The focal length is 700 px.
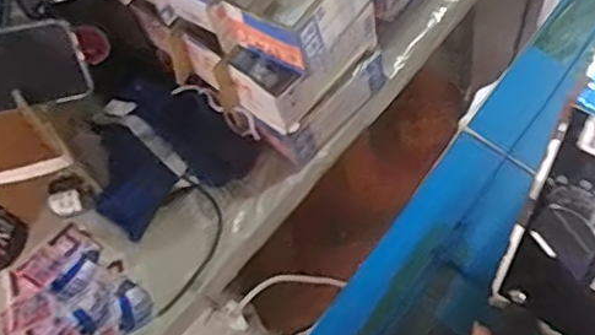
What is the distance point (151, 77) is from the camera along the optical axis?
0.862 metres

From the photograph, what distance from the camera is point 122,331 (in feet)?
2.675

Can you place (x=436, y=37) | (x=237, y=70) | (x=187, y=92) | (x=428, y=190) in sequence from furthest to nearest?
(x=436, y=37) → (x=187, y=92) → (x=237, y=70) → (x=428, y=190)

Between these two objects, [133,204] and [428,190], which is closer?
[428,190]

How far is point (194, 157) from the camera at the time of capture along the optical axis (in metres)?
0.865

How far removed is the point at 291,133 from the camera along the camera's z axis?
798 mm

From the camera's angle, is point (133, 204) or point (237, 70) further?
point (133, 204)

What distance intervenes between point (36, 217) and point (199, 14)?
333 mm

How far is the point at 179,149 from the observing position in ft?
2.834

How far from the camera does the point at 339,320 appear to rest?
57.2 cm

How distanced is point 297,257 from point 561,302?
3.887ft

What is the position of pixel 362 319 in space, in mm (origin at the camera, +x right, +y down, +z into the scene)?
(54, 120, 569)

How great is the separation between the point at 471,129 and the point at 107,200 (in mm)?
445

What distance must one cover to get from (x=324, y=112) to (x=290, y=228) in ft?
2.497

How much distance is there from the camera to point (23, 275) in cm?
87.9

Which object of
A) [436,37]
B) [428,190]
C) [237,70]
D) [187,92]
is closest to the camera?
[428,190]

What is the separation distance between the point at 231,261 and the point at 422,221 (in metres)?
0.313

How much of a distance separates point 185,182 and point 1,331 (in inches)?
9.36

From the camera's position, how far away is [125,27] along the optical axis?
106.2cm

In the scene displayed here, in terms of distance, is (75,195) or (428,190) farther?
(75,195)

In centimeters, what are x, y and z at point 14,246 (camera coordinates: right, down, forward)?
(-30.5, 8.3, 87.6)

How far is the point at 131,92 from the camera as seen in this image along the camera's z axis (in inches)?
34.33

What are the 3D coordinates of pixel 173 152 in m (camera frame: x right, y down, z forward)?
(-0.138, -0.020, 0.864)
